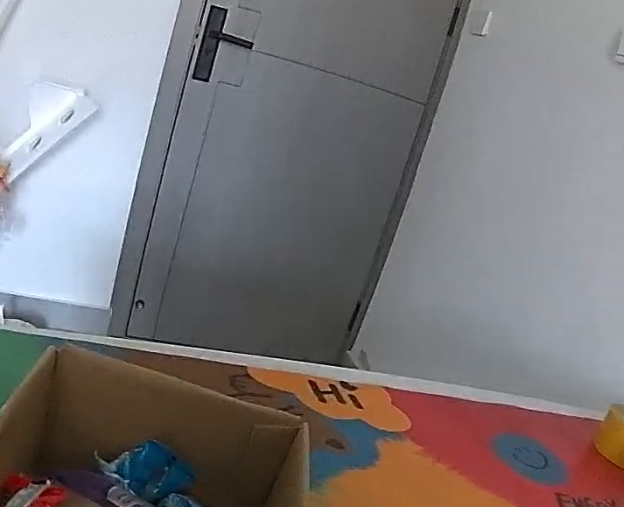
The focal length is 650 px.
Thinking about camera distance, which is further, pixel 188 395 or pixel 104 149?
pixel 104 149

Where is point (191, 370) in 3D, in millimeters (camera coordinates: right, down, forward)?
(-109, 106, 579)

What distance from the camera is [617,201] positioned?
4.241 feet

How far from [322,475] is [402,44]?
1746 millimetres

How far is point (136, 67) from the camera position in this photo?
178.1 centimetres

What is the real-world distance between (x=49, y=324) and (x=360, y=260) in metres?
1.05

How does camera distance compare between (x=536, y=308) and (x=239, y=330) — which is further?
(x=239, y=330)

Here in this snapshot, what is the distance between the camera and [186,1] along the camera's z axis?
175.9 centimetres

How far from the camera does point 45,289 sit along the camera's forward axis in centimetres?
191.8

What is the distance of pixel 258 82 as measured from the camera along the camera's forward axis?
1.91m

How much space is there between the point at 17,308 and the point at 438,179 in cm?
137.3

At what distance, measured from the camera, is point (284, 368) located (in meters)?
0.64

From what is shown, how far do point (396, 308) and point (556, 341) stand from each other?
753 mm

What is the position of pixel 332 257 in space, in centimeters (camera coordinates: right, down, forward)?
(6.7, 1.4, 218.6)

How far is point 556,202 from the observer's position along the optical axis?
148.2 centimetres

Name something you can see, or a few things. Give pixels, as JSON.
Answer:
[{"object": "open cardboard box", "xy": [133, 480]}]

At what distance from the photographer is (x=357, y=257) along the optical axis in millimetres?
2216

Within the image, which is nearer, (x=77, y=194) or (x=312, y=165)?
(x=77, y=194)
